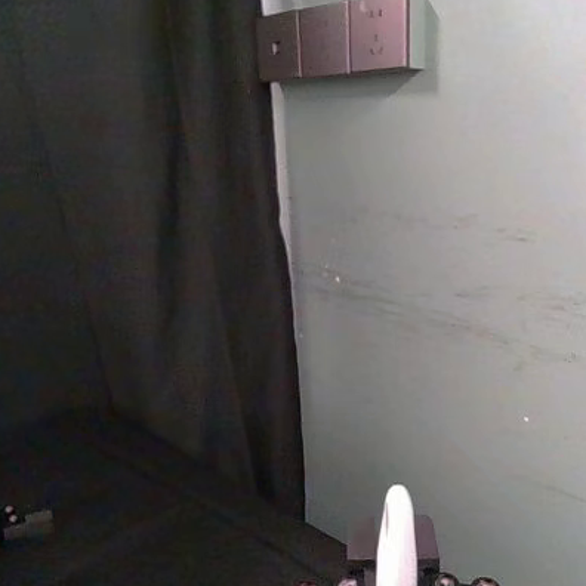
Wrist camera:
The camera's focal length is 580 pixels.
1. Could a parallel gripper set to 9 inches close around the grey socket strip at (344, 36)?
yep
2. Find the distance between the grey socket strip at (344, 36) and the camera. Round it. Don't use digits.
thirty inches
